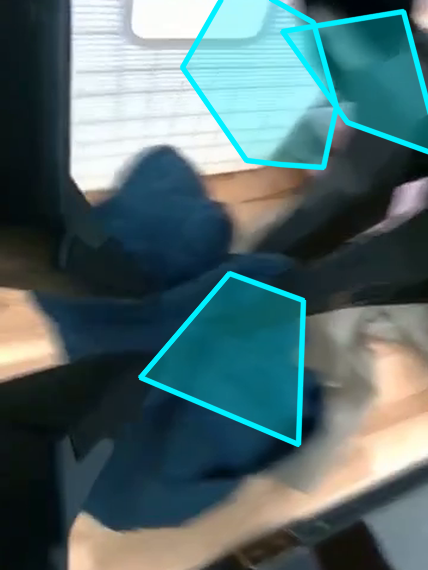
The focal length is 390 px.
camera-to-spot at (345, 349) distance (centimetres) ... 31.7
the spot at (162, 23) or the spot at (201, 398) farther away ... spot at (162, 23)
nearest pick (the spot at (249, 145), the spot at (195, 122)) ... spot at (195, 122)
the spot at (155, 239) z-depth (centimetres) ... 12.8
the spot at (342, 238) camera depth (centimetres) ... 13.1
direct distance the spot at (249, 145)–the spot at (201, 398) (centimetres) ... 29.5
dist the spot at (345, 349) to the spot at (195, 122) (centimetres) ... 22.3
